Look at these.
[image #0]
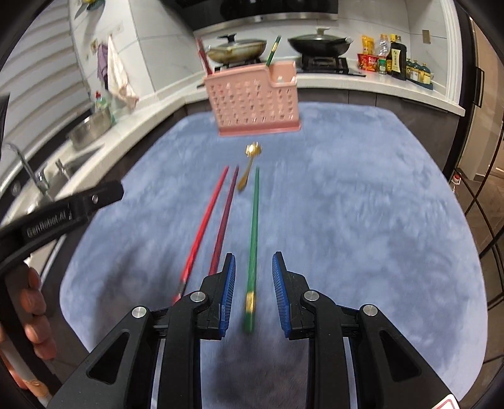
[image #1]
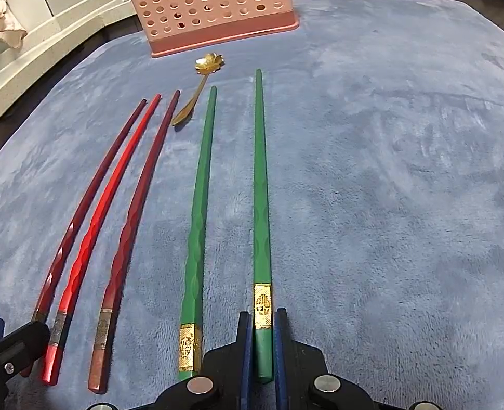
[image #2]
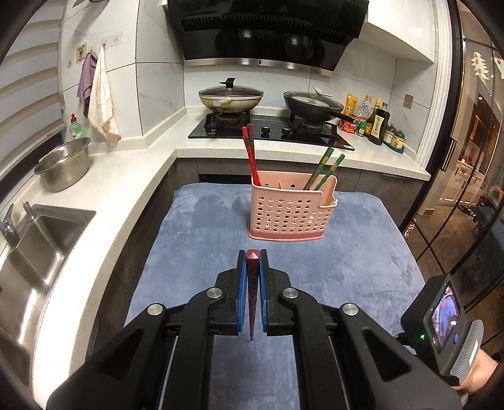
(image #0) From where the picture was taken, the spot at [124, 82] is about 60.6 cm away.
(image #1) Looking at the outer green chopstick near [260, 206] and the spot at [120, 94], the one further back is the spot at [120, 94].
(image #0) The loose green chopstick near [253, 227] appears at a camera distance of 23.5 cm.
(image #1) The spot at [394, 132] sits 17.9 cm from the camera.
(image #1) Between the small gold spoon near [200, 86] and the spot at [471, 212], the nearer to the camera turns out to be the spot at [471, 212].
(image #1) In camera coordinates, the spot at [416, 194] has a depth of 14.6 cm.
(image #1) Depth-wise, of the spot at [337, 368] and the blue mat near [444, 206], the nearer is the spot at [337, 368].
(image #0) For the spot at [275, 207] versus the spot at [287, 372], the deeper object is the spot at [275, 207].
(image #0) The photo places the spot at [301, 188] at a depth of 26.6 cm.
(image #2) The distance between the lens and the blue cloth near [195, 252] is 40.7 cm.
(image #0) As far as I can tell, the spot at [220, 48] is 67.1 cm from the camera.
